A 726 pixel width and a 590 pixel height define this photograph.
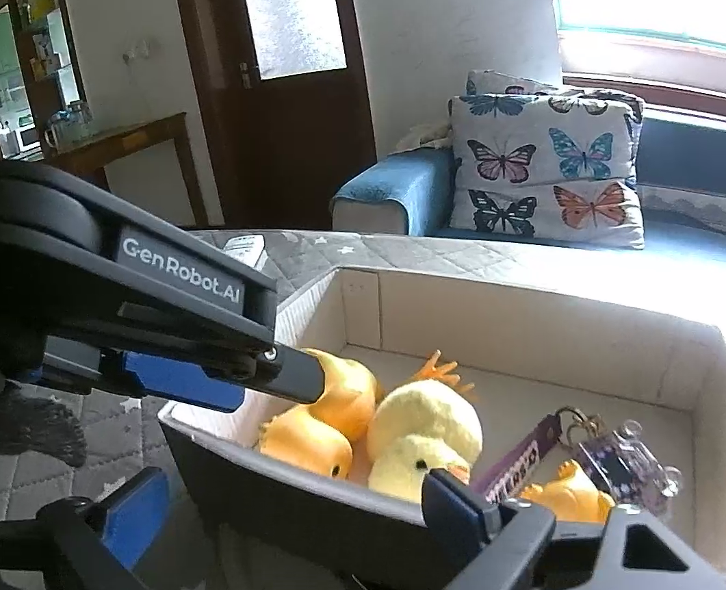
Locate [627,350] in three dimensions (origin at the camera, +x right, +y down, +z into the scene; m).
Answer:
(0.167, 0.029, 0.287)

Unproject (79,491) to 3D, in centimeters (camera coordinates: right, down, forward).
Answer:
(-17.7, 12.2, 26.6)

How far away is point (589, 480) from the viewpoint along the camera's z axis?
0.201 metres

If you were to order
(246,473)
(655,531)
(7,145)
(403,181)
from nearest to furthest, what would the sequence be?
(655,531), (246,473), (403,181), (7,145)

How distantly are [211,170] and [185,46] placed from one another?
0.634m

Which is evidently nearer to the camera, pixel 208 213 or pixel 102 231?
pixel 102 231

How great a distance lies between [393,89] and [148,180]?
134.4 cm

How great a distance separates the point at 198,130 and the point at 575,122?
169.9 cm

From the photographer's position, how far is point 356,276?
0.354 m

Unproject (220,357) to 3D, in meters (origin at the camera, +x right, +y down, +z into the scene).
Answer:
(-0.039, 0.017, 0.137)

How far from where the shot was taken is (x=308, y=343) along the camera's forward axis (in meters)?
0.337

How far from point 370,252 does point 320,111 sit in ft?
5.936

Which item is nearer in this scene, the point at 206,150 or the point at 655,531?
the point at 655,531

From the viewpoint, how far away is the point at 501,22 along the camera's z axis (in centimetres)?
163.4

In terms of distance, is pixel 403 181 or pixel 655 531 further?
pixel 403 181

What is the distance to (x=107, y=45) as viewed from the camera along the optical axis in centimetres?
220.9

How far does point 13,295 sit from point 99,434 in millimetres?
275

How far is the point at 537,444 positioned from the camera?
0.832ft

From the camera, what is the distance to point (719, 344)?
24.7 centimetres

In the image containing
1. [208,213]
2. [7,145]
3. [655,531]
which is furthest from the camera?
[7,145]

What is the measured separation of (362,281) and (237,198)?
2.224m

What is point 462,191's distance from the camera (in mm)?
1533

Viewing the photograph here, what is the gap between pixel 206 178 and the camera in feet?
7.778
